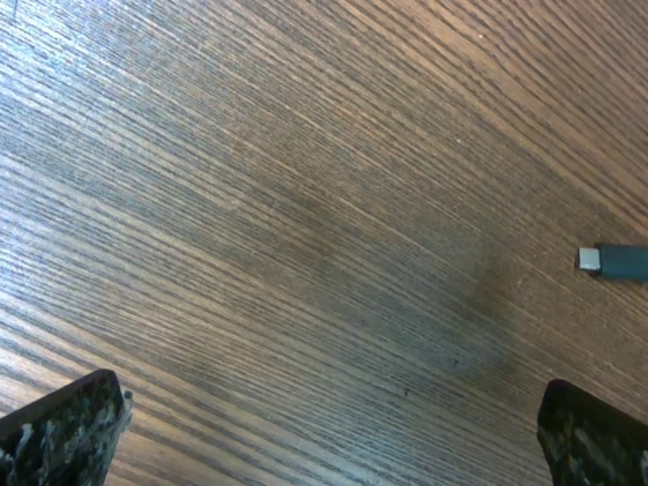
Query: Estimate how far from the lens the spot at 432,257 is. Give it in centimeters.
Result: 14.4 cm, roughly.
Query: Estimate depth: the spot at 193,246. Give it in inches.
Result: 5.1 in.
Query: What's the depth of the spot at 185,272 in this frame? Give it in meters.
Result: About 0.131 m.
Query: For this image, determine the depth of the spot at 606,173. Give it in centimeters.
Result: 14.9 cm, roughly.
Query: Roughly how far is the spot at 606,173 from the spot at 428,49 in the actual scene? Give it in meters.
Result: They're about 0.078 m apart.
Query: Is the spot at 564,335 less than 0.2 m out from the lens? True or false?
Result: True.
